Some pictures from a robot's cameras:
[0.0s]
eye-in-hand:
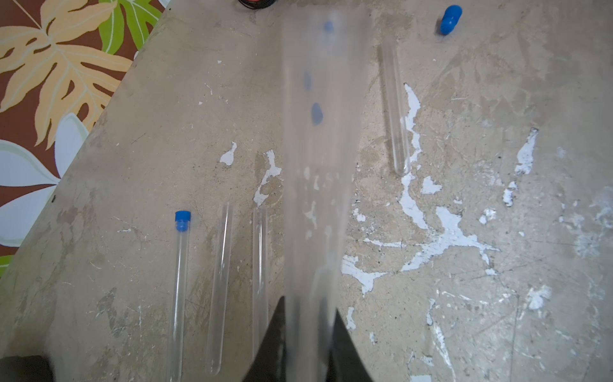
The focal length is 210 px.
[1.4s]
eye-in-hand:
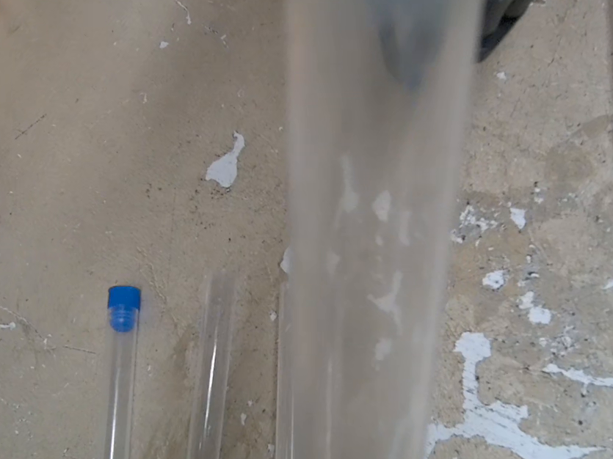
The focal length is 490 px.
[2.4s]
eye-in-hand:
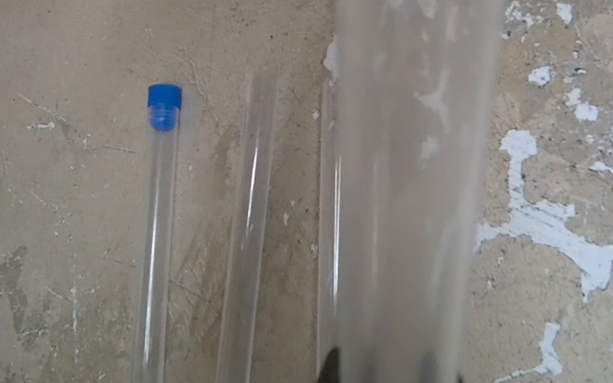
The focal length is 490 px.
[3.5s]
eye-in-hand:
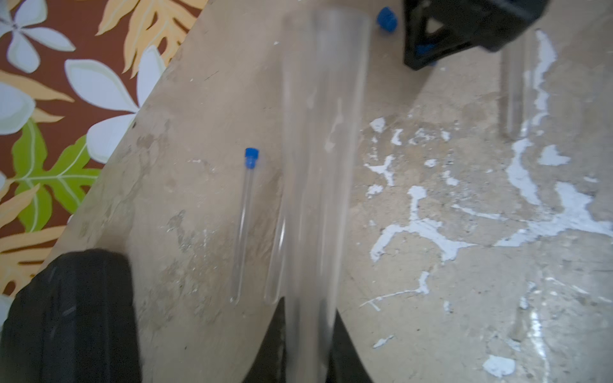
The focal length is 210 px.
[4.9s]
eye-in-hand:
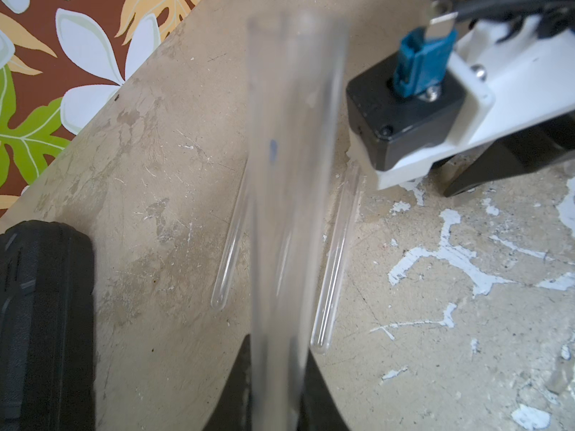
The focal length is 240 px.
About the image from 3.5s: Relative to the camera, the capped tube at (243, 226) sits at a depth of 10 in.
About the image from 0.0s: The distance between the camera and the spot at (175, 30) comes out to 16 in.
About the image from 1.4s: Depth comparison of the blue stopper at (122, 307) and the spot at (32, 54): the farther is the spot at (32, 54).
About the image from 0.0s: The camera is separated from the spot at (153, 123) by 13 in.
